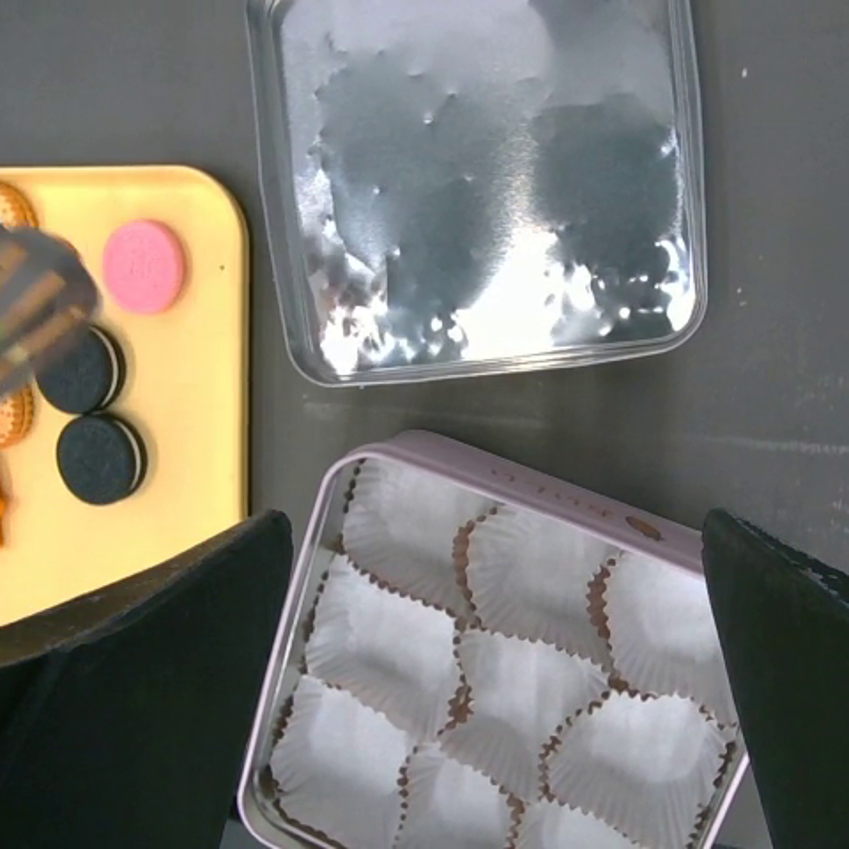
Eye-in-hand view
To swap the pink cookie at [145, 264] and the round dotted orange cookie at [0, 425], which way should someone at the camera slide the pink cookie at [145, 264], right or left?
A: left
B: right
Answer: A: left
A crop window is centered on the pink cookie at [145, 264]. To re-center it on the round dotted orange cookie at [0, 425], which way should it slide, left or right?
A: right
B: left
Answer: B: left
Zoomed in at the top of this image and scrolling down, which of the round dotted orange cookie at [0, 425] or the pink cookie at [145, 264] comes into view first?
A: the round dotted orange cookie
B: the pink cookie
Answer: B: the pink cookie
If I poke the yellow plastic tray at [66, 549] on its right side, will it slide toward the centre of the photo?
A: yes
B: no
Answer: B: no
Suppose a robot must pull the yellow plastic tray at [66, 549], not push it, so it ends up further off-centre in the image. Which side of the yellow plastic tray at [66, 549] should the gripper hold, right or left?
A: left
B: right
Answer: A: left
